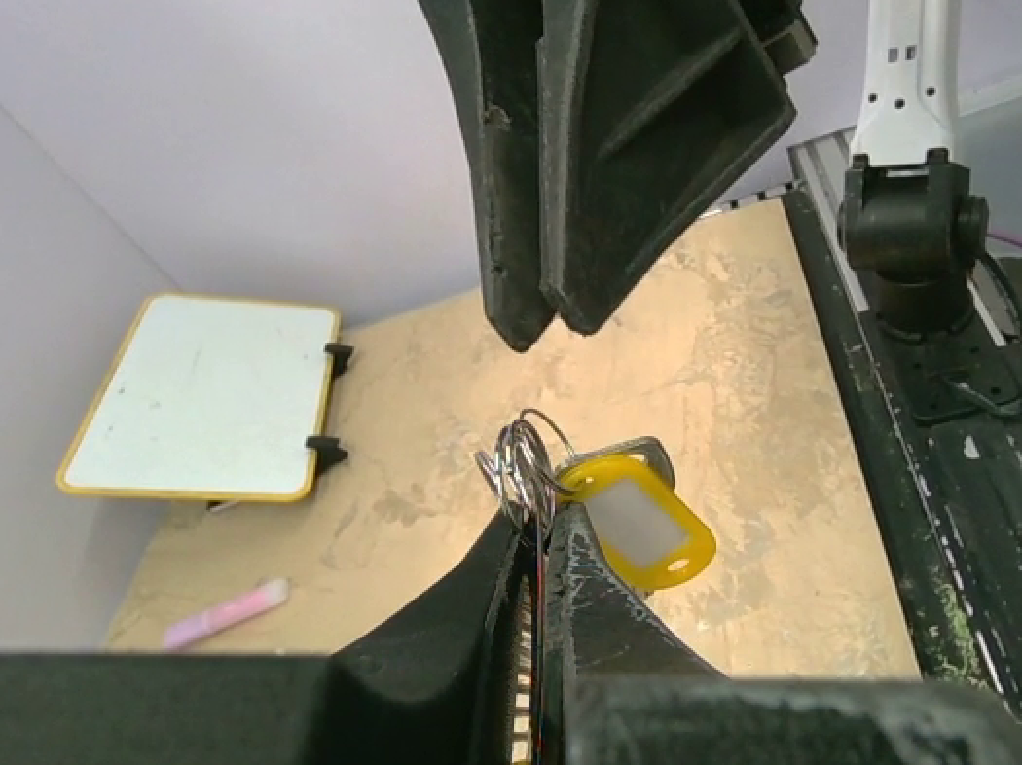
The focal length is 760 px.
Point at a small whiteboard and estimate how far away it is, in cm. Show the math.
Position in the image: (207, 409)
Endpoints: (99, 391), (324, 410)
Size in the image = √((324 − 99)² + (410 − 391)²) = 226 px
Physical size ≈ 21.1 cm
Depth = focal length × physical size / size in the image = 760 × 21.1 / 226 = 71.0 cm
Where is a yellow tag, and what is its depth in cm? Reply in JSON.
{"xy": [657, 544], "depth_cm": 15.8}
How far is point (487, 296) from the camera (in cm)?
16.1
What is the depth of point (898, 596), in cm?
46.2
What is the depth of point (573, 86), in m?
0.148
